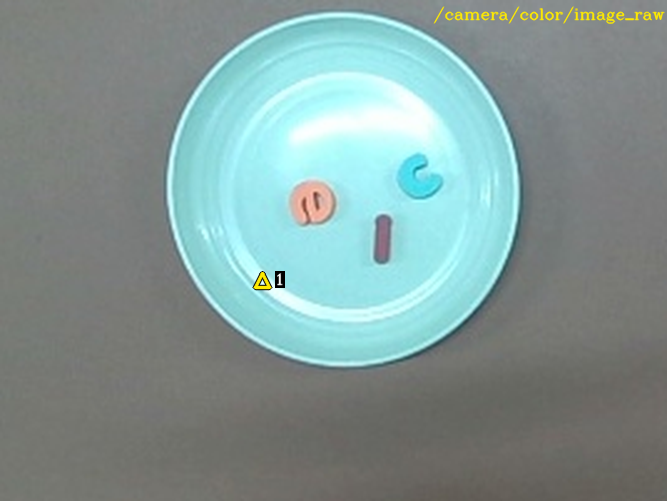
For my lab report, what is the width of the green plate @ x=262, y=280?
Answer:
0.199 m
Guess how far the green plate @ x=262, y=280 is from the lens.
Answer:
0.563 m
